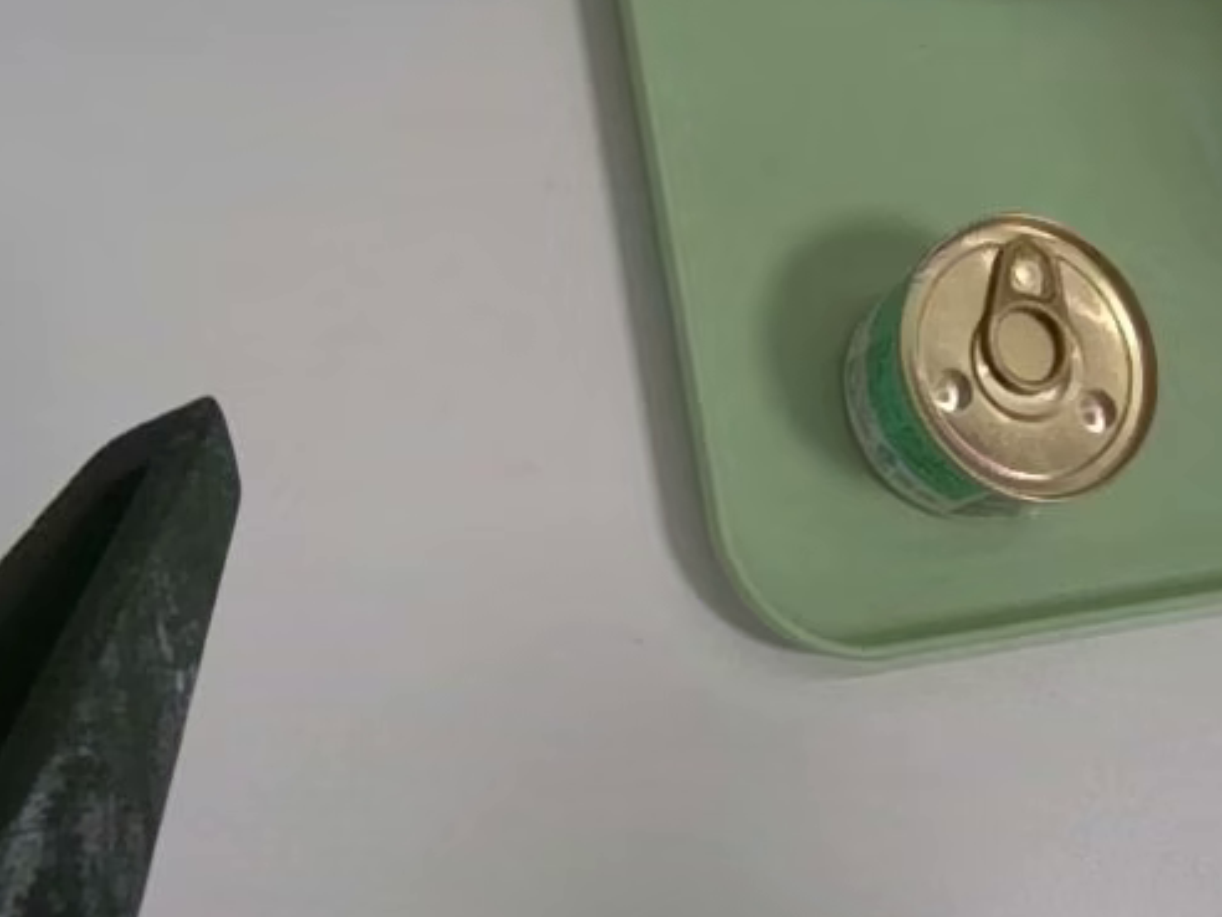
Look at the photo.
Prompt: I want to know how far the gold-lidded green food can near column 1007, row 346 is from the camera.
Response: Approximately 0.357 meters.

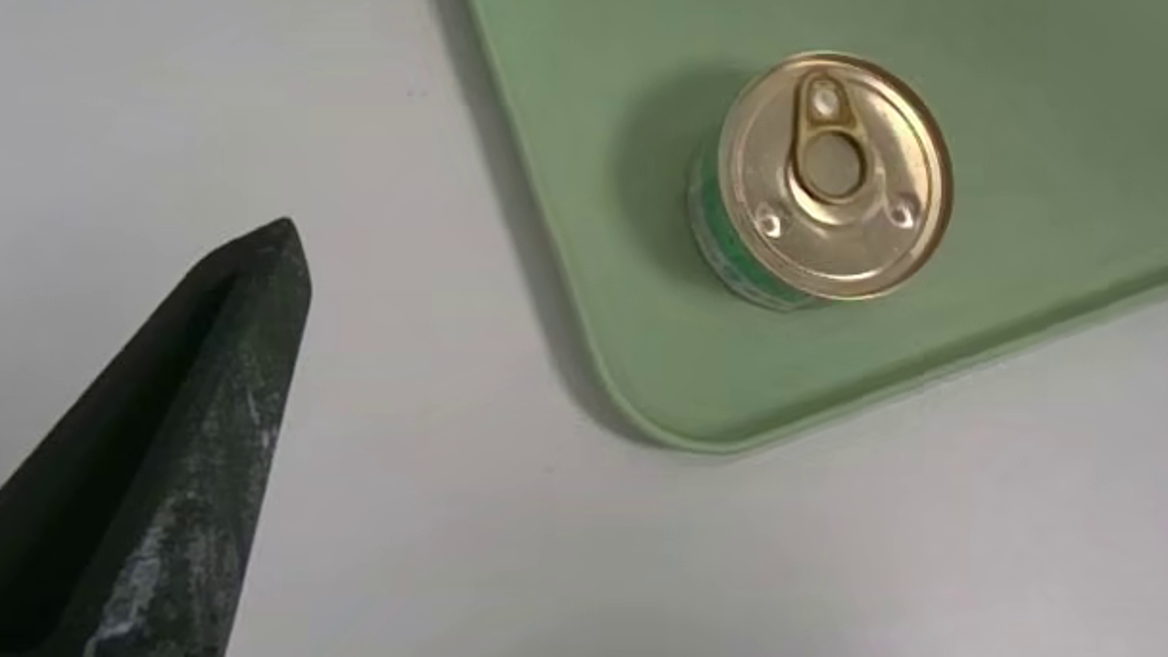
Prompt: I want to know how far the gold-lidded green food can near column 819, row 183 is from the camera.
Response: Approximately 0.321 meters.

